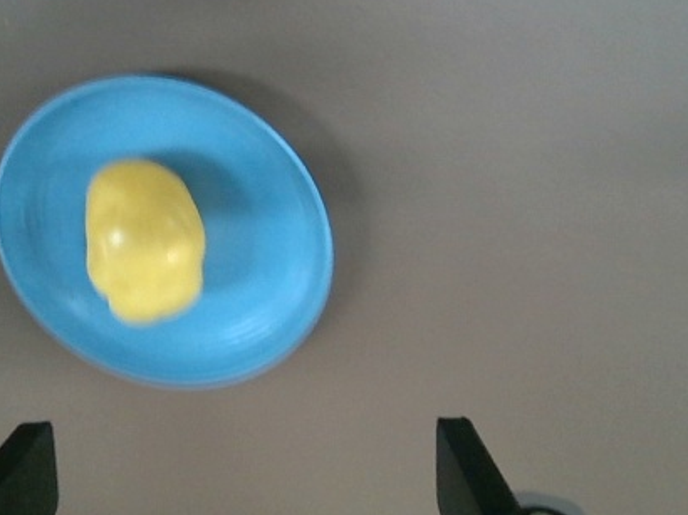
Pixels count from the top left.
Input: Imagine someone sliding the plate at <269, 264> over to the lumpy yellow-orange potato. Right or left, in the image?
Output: left
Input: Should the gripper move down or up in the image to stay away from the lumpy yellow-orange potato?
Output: down
